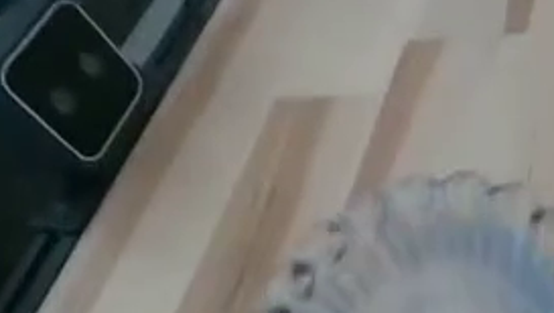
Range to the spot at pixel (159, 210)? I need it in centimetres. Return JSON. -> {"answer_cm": 23.4}
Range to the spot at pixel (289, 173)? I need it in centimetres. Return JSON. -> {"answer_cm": 21.7}
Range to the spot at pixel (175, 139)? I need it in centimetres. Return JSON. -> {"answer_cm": 25.6}
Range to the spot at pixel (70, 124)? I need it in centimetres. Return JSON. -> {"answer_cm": 23.7}
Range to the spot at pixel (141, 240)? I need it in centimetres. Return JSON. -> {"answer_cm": 22.8}
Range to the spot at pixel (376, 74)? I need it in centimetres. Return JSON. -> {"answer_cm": 23.0}
